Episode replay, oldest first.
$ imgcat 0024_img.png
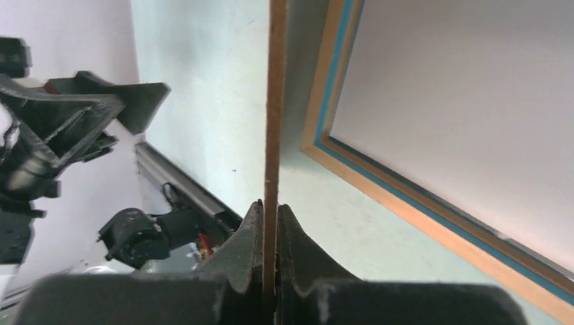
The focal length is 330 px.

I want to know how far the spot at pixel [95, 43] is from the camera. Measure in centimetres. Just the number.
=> 65.1
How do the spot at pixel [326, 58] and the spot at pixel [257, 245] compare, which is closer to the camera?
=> spot at pixel [257, 245]
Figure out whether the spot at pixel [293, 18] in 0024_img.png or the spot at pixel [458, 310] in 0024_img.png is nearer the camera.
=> spot at pixel [458, 310] in 0024_img.png
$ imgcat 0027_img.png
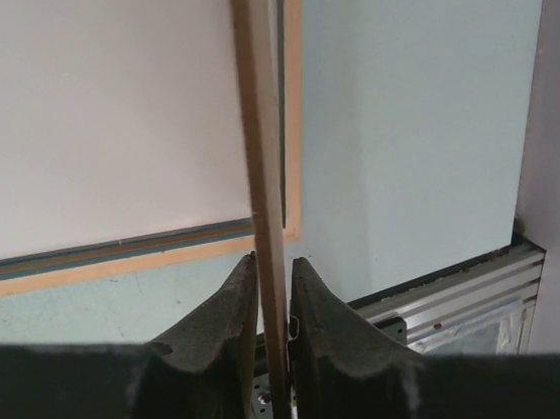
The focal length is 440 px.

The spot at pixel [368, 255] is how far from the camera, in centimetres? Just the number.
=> 46.6
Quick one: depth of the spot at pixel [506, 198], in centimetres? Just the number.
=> 50.6
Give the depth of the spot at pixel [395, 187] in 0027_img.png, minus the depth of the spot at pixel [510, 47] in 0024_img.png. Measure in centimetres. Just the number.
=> 24.9
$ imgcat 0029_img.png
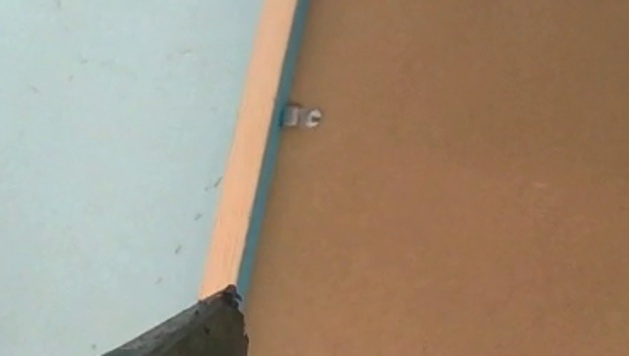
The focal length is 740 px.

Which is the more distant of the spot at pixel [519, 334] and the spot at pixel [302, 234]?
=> spot at pixel [302, 234]
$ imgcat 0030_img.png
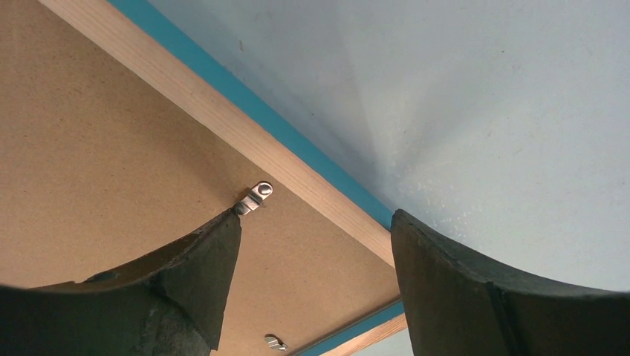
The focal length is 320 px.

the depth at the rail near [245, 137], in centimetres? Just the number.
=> 12.6
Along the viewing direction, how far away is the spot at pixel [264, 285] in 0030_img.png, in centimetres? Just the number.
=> 19.3
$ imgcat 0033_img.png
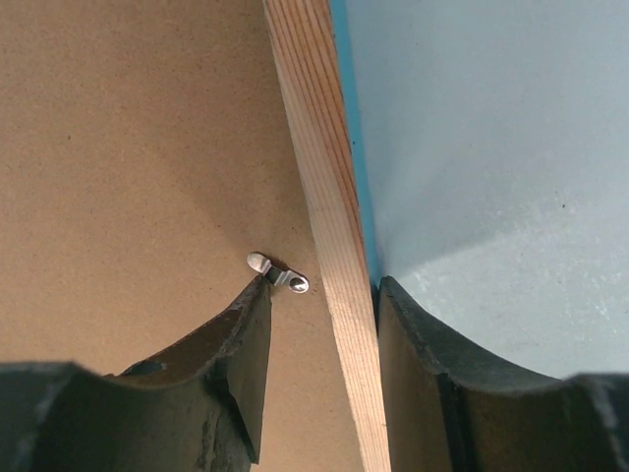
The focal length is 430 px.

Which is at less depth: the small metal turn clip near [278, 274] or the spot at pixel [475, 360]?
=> spot at pixel [475, 360]
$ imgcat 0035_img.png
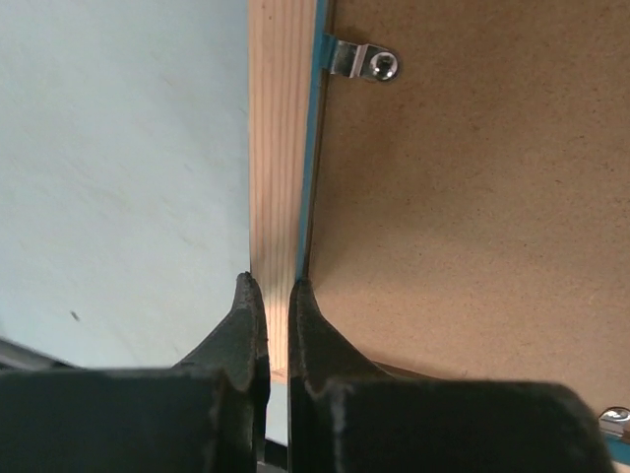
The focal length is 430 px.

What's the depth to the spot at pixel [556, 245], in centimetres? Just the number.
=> 12.0
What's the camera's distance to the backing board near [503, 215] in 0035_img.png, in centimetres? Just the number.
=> 12.0
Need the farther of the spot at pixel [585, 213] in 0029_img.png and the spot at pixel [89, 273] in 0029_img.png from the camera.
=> spot at pixel [89, 273] in 0029_img.png
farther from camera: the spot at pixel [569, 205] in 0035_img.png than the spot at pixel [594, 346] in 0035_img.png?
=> no
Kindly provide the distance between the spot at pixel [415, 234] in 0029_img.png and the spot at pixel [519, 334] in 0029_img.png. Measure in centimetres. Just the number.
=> 5.4
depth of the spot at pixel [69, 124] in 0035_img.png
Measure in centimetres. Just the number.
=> 15.5
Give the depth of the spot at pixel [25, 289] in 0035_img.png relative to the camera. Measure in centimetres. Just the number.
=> 24.7
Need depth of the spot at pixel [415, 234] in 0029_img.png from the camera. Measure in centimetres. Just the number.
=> 27.6
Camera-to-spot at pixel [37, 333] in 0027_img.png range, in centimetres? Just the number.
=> 37.4
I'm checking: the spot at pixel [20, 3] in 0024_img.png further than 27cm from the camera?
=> yes
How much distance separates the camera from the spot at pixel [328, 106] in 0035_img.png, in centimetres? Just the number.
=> 11.5
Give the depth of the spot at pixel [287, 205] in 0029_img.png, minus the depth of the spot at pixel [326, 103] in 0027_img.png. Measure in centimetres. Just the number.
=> -8.0
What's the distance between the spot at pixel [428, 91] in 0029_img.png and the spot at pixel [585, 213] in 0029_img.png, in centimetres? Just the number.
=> 7.8
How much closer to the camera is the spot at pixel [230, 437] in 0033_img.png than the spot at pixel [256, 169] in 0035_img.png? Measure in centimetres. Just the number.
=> 4.7
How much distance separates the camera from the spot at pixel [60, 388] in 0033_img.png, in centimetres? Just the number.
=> 3.4
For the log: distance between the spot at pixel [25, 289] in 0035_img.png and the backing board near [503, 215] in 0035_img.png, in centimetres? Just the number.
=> 26.6
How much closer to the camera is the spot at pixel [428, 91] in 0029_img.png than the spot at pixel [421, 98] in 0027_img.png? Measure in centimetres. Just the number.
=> 12.4
